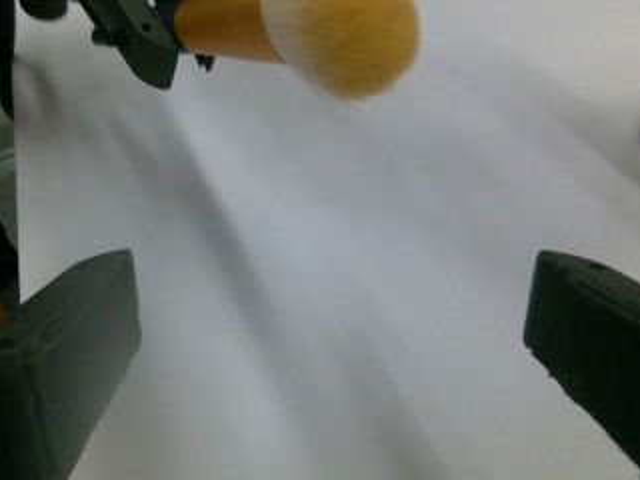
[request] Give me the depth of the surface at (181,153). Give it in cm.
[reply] Looks like 24.5cm.
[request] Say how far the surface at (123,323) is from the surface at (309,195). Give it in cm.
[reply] About 15.1cm apart.
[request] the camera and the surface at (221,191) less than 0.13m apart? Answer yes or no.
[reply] no
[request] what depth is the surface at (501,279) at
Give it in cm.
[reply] The camera is 19.3cm from the surface at (501,279).
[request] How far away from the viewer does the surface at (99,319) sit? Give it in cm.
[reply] I'd estimate 7.3cm.
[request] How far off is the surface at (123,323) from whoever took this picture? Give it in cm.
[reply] 8.2cm or so.
